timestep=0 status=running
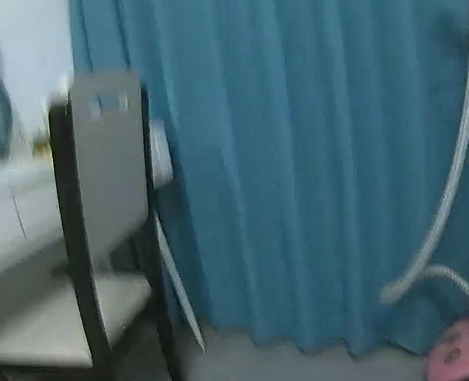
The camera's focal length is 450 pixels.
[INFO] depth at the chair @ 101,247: 33 inches
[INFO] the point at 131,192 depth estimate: 39 inches
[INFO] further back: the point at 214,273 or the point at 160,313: The point at 214,273
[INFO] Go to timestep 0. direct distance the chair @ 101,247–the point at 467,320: 37 inches
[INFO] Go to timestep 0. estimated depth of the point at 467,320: 41 inches
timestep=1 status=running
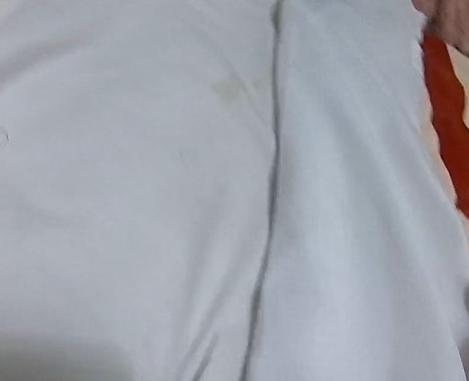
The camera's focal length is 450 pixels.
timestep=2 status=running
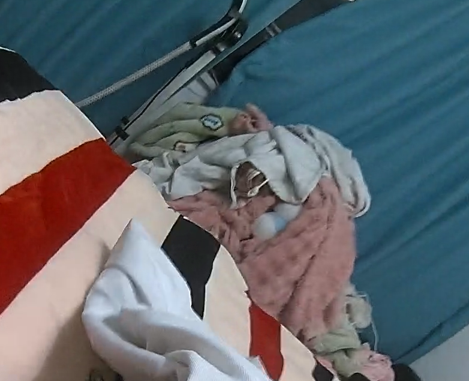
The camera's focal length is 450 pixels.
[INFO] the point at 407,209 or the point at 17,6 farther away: The point at 407,209
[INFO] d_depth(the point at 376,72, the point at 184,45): 10 inches
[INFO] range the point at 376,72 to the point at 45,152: 60 inches
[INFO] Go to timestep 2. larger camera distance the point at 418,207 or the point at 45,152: The point at 418,207
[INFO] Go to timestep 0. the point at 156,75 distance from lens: 50 inches
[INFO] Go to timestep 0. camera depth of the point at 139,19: 49 inches
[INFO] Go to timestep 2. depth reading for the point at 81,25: 62 inches
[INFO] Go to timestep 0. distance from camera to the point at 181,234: 55 inches
